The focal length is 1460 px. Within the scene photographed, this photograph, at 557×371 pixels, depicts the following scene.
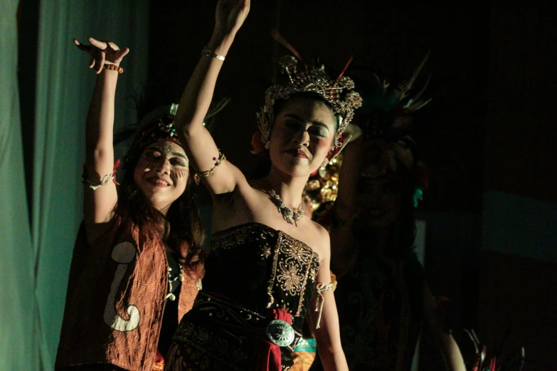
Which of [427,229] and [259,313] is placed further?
[427,229]

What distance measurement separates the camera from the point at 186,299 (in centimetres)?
494

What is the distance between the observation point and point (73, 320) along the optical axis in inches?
174

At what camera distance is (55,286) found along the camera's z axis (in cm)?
579

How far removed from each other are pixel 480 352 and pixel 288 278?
2467 mm

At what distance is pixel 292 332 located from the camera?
361cm

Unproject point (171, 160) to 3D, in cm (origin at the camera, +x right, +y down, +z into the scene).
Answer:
(-38, -9, 520)

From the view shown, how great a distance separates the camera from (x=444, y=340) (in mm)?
6168

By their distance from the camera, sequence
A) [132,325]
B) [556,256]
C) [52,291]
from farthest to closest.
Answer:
[556,256]
[52,291]
[132,325]

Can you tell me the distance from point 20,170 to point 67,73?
2.42ft

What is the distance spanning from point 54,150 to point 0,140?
86 cm

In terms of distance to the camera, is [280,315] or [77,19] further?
[77,19]

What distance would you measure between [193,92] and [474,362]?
9.42 ft

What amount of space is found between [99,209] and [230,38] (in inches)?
46.0

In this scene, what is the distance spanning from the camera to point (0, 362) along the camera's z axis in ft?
15.8

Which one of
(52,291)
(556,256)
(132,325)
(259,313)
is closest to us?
(259,313)

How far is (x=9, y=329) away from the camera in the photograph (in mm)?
4918

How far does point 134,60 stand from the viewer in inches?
283

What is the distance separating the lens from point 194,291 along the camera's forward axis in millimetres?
5035

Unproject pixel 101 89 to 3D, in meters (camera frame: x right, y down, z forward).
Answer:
(-0.49, -0.27, 4.07)

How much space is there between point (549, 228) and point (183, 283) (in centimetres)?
308

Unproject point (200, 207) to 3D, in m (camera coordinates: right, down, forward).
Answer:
(-0.36, 0.10, 6.85)

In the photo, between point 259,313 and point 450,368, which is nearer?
point 259,313
